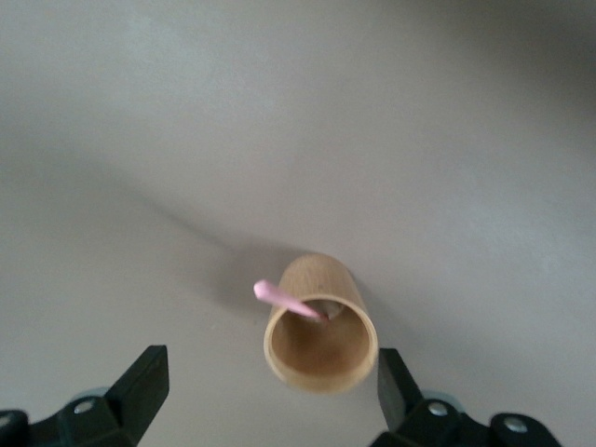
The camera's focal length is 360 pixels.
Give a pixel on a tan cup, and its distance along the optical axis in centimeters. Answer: (322, 326), 37 cm
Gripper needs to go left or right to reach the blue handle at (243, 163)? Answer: can't see any blue handle
